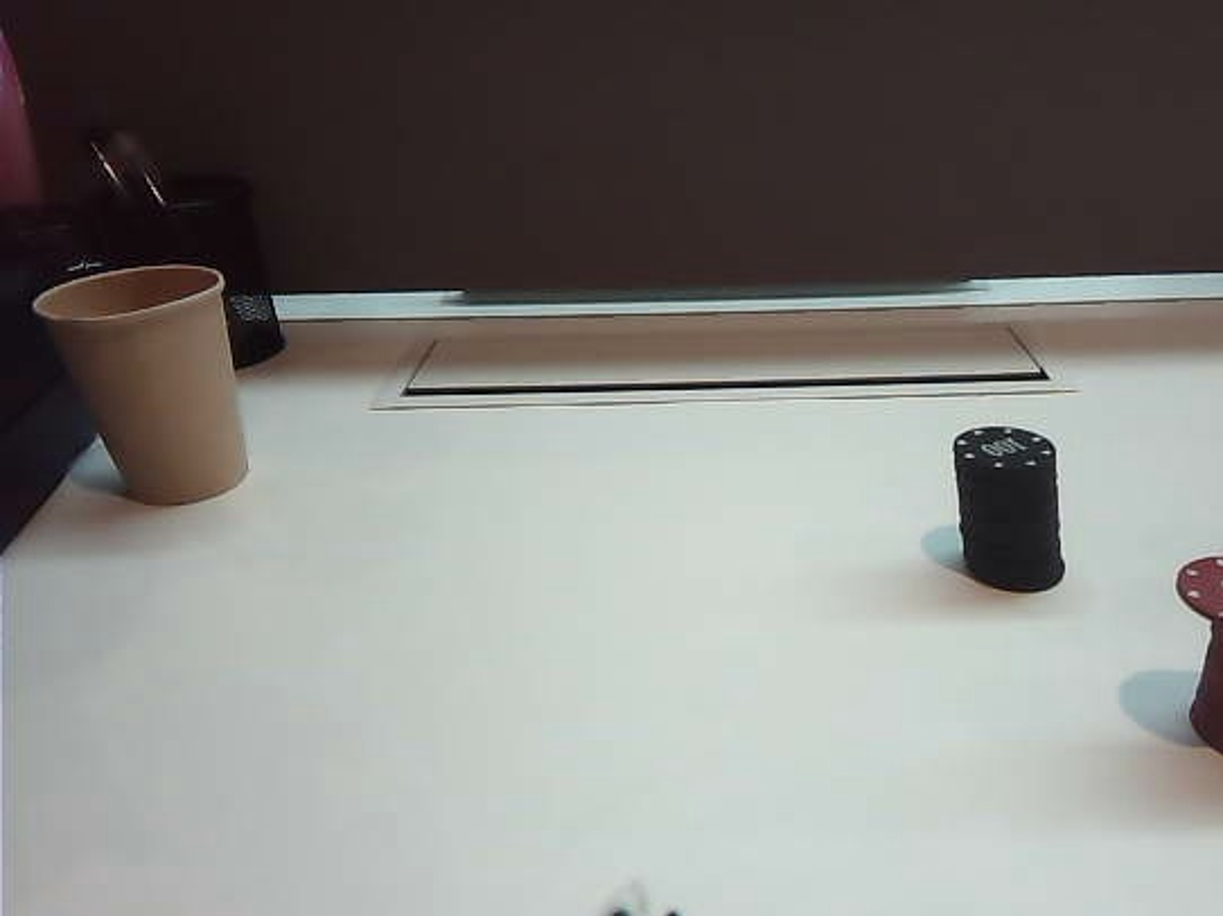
<question>How much distance separates the camera from the paper cup? A rough figure will do. Don't use digits.</question>
<answer>forty-four centimetres</answer>
<question>how long is the paper cup actually, not in the image
A rough figure will do. Don't use digits.</question>
<answer>eleven centimetres</answer>
